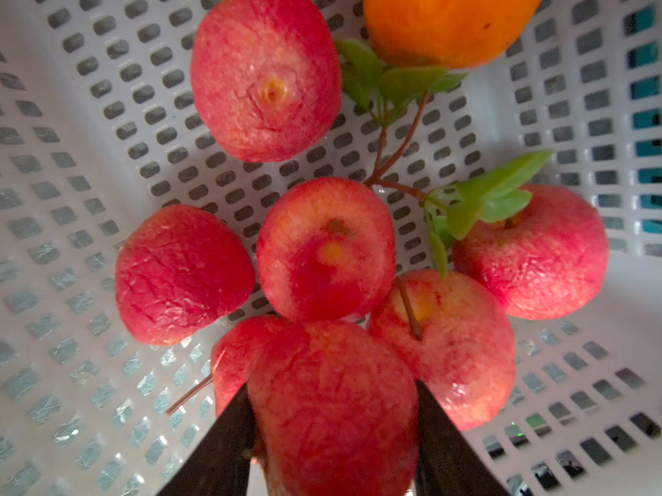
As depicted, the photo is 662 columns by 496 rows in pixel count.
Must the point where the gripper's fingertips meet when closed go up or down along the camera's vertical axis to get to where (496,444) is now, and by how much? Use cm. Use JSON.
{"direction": "down", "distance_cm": 3.2}

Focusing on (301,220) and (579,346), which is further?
(579,346)

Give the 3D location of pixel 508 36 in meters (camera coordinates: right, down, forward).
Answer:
(0.059, -0.066, 0.092)

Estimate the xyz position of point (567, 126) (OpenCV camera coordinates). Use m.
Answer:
(0.106, -0.051, 0.125)

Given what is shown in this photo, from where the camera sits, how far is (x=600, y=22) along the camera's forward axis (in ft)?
0.328

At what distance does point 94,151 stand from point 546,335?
0.234 m

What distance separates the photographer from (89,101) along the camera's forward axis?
12.7 centimetres

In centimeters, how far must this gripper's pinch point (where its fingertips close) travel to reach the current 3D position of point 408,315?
4.2

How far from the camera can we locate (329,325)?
8.8cm

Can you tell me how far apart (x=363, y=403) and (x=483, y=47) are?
0.111 meters

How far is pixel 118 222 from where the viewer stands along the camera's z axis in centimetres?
13.2

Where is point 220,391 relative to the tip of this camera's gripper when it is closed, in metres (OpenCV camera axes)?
(-0.046, 0.011, 0.028)

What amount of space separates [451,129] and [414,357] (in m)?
0.114

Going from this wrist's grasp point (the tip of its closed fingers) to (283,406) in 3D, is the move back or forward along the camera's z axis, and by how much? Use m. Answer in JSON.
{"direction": "back", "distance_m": 0.022}

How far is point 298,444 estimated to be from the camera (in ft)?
0.225

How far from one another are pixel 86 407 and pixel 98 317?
30 millimetres

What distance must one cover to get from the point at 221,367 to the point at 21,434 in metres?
0.061

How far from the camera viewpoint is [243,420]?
0.268 feet

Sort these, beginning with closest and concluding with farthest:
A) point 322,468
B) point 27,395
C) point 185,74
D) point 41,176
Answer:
point 322,468 < point 27,395 < point 41,176 < point 185,74

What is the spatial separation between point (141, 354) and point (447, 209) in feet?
0.457

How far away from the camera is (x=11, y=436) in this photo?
0.264 feet

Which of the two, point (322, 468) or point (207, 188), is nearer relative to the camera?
point (322, 468)

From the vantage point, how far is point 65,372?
0.097 m

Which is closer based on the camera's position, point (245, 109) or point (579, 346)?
point (245, 109)

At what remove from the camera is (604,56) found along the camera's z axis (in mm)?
103

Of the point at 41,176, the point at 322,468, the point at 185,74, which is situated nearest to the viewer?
the point at 322,468

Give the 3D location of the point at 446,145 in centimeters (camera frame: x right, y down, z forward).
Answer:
(6.3, -5.3, 15.2)
